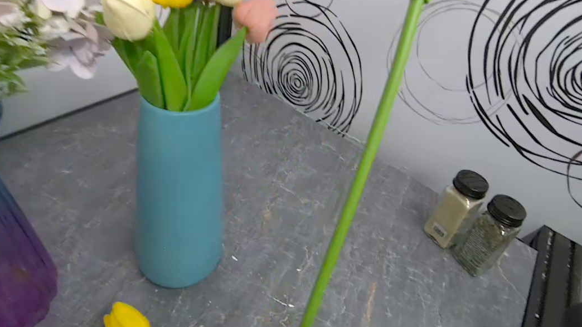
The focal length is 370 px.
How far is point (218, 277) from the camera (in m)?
0.45
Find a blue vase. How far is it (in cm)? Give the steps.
Pixel: (181, 165)
Opposite edges: (136, 191), (222, 191)
Size in pixels = 222 - 136 = 86 px
Real size ≈ 8.2 cm
Depth = focal length · real size / size in pixels = 370 · 8.2 / 86 = 35.3 cm
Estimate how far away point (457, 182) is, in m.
0.50
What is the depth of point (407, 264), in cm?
51.1
